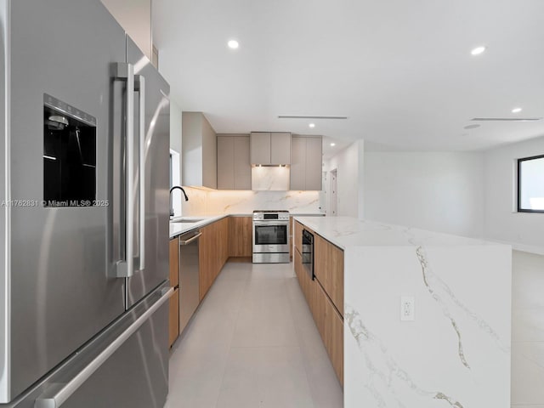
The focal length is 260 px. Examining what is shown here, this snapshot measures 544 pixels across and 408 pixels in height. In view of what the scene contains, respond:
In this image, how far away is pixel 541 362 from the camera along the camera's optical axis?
1791mm

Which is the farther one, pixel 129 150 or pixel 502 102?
pixel 502 102

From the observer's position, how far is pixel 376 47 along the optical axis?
2328 mm

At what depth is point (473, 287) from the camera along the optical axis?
1.31 meters

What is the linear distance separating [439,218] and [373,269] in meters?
7.12

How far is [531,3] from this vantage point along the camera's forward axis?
184 centimetres

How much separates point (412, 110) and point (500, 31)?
1.86 m

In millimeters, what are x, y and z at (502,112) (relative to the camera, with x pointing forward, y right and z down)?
(4008, 3528, -1397)

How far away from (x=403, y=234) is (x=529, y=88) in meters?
3.16

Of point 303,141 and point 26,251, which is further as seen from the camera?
point 303,141

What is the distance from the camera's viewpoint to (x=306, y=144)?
5.48m

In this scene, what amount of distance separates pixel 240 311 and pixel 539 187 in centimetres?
700

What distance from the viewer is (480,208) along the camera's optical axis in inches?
279

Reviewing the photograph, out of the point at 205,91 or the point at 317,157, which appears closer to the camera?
the point at 205,91

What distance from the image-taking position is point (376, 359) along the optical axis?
51.2 inches

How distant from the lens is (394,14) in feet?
6.30

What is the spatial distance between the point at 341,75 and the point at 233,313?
2.73 metres

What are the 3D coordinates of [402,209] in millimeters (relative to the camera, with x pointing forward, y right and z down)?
(7148, 3558, 151)

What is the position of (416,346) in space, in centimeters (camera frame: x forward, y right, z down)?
(131, 72, 71)

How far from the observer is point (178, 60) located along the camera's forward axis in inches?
102

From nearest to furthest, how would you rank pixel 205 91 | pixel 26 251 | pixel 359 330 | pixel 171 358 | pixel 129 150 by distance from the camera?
pixel 26 251
pixel 129 150
pixel 359 330
pixel 171 358
pixel 205 91

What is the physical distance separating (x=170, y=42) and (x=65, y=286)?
2.33m

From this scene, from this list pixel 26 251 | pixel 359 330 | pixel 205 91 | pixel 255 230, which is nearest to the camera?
pixel 26 251
